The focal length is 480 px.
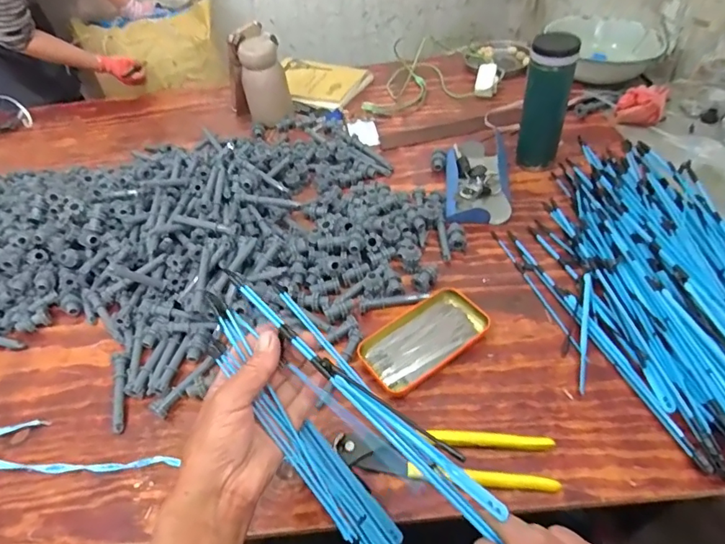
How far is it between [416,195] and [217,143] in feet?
1.277

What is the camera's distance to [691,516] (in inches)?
38.81

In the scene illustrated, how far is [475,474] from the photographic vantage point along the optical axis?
1.463ft

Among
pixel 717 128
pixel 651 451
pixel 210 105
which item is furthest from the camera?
pixel 210 105

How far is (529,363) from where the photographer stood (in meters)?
0.524

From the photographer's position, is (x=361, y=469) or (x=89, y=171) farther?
(x=89, y=171)

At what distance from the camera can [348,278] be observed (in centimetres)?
62.3

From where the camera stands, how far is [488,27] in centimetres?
218.0

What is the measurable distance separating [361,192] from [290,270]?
0.189 metres

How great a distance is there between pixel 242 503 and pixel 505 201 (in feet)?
1.759

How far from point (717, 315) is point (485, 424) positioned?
0.264m

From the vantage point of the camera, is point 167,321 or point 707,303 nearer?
point 707,303

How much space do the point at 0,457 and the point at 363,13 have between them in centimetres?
189.4

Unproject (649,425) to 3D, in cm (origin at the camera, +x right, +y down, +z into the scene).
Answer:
(28.1, 15.0, 47.2)

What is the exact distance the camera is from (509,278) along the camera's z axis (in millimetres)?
620

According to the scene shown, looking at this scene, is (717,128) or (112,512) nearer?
(112,512)

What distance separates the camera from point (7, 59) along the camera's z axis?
63.23 inches

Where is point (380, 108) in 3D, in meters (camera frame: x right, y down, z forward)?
(0.035, -0.322, 0.948)

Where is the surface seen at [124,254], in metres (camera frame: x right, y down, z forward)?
(-0.325, -0.023, 0.652)

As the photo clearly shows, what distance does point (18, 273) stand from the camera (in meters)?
0.655

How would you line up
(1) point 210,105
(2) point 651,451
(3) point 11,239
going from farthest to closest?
(1) point 210,105, (3) point 11,239, (2) point 651,451

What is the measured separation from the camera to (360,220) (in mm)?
666

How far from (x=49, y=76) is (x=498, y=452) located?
201.6 cm
